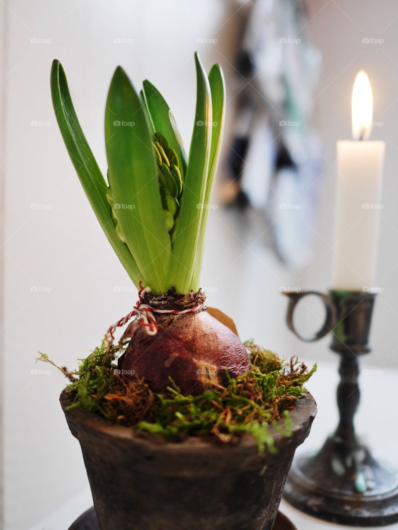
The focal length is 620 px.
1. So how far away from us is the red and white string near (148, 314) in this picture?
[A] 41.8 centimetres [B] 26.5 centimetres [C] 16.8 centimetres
[B]
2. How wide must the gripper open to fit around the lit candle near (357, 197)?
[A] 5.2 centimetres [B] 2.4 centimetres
[B]
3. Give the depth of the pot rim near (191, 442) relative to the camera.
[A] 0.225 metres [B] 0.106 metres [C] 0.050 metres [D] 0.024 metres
[A]
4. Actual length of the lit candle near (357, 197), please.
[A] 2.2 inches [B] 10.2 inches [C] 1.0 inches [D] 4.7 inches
[D]
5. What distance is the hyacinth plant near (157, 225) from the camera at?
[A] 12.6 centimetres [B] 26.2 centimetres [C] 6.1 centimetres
[B]
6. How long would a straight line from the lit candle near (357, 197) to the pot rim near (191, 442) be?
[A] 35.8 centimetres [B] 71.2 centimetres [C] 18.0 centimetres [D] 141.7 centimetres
[C]
